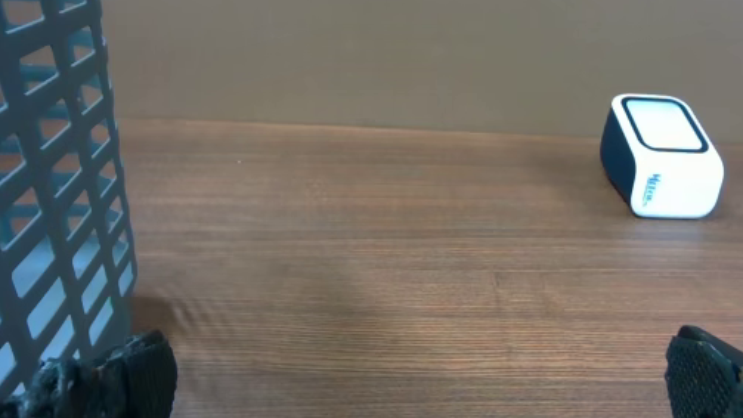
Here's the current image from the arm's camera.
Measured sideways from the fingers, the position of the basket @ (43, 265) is 17 centimetres left.
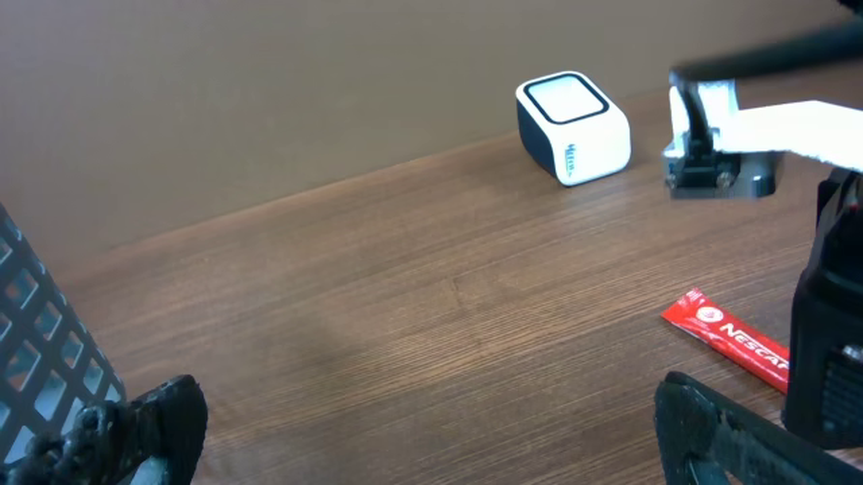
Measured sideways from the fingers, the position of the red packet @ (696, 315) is 18 centimetres right.
